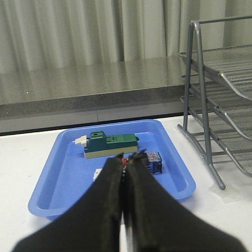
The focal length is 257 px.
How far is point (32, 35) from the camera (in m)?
1.26
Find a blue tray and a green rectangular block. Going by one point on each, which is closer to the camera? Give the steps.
Blue tray: pixel (67, 178), depth ≈ 50.7 cm
Green rectangular block: pixel (112, 143), depth ≈ 56.7 cm
Compare the depths: 50.7 < 56.7
Closer to the camera: blue tray
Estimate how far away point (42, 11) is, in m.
1.23
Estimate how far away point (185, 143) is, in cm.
59.9
